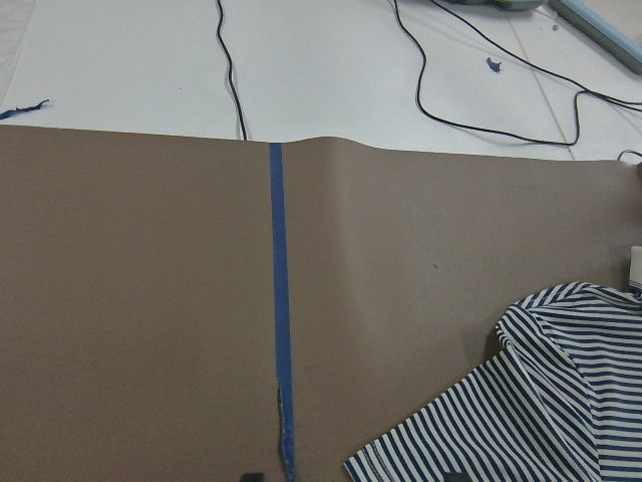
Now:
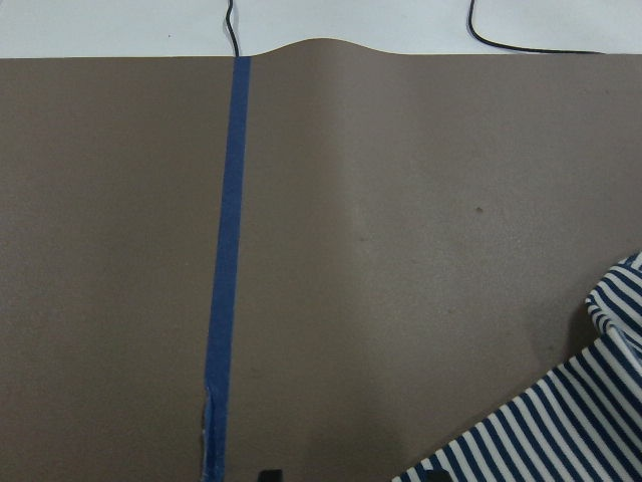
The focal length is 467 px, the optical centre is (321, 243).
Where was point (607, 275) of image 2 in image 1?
[507, 311]
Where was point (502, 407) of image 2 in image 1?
[448, 389]
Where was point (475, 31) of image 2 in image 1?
[423, 106]
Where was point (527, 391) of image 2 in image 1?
[462, 380]
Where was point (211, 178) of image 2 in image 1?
[263, 237]
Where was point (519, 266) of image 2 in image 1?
[458, 304]
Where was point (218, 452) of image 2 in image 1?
[290, 417]
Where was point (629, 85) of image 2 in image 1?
[527, 182]
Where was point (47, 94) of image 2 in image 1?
[132, 164]
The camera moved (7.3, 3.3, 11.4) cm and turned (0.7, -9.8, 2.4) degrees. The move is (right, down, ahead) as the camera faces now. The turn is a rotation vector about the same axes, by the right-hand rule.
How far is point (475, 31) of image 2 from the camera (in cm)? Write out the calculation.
Match in image 1: (423, 106)
Lens distortion: small
Corrected for the turn = (423, 106) rotated by (-0.7, 9.8, -2.4) degrees = (504, 99)
Shift in y = 99 - 31 = 68 px
Pixels from centre = 99 - 243 = -144 px
Depth = (focal length * move down - pixels from centre * move ahead) / shift = (467 * 3.3 - (-144) * 11.4) / 68 = (1541.1 - (-1641.6)) / 68 = 3182.7 / 68 = 46.8 cm
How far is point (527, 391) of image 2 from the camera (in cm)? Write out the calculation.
Match in image 1: (462, 380)
Lens distortion: small
Corrected for the turn = (462, 380) rotated by (-0.7, 9.8, -2.4) degrees = (562, 388)
Shift in x = 562 - 527 = 35 px
Pixels from centre = 562 - 321 = 241 px
Depth = (focal length * move right - pixels from centre * move ahead) / shift = (467 * 7.3 - 241 * 11.4) / 35 = (3409.1 - 2747.4) / 35 = 661.7 / 35 = 18.9 cm
